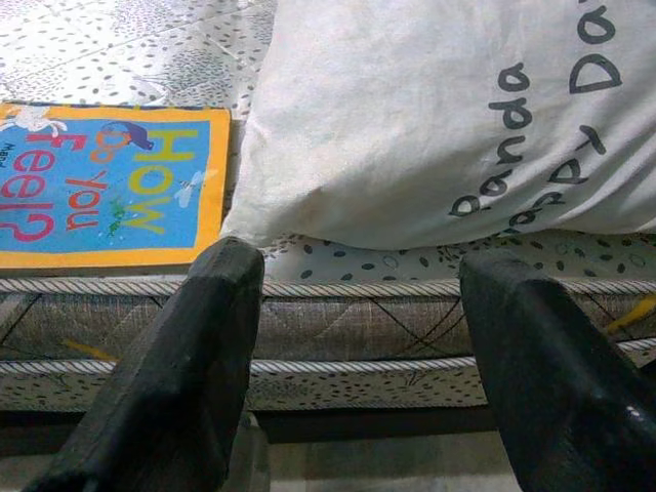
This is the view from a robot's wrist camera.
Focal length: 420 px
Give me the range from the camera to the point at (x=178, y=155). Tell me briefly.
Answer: Estimated at 13.5 in.
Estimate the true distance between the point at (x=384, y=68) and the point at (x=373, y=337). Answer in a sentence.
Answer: I'd say 6.9 in.
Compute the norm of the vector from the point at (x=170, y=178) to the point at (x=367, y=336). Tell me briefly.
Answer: Straight line: 7.6 in.
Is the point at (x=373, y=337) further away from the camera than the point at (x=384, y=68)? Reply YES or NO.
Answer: YES
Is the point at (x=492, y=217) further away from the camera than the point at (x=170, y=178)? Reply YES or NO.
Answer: NO
